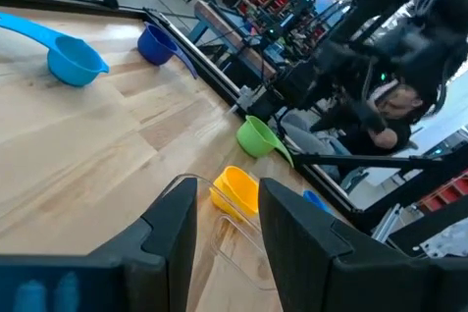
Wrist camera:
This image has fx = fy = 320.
the light blue cup at (76, 62) up/down offset (gripper frame) (centimeters)	up by 0.9
lateral correction for the light blue cup at (76, 62)	left
sensor-to-light blue cup at (76, 62) distance (centimeters)	40.0
